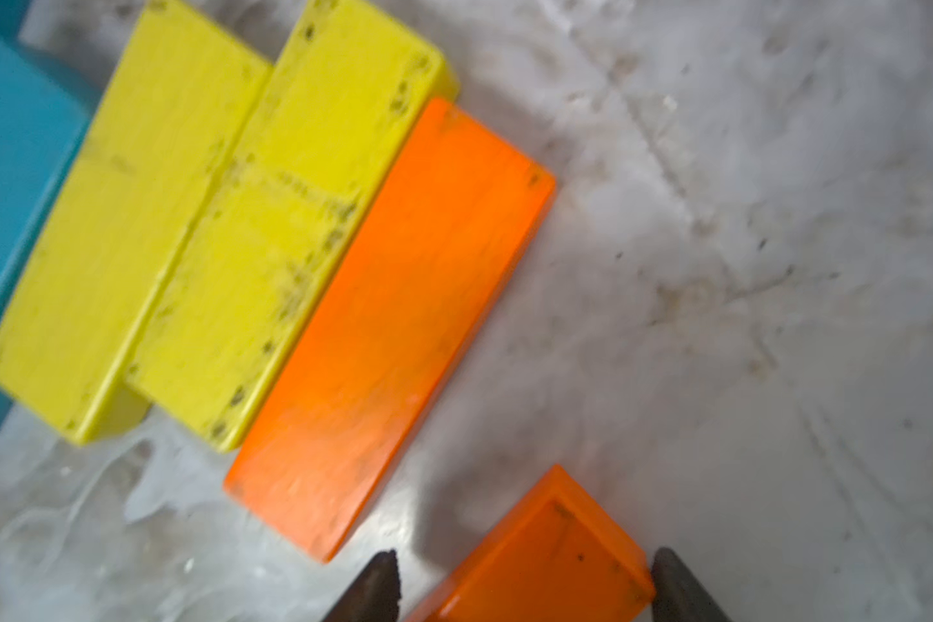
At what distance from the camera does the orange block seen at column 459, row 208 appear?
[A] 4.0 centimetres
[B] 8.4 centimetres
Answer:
B
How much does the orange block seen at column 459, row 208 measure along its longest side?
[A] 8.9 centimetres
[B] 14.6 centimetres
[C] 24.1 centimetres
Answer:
A
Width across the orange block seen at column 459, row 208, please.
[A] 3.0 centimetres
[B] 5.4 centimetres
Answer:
A
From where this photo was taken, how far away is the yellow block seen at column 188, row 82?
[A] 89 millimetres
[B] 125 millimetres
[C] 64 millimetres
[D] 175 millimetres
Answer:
A
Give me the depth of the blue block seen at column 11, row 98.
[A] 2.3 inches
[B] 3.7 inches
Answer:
B
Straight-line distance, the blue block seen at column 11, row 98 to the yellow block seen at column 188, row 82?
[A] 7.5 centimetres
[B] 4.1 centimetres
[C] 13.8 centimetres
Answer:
B
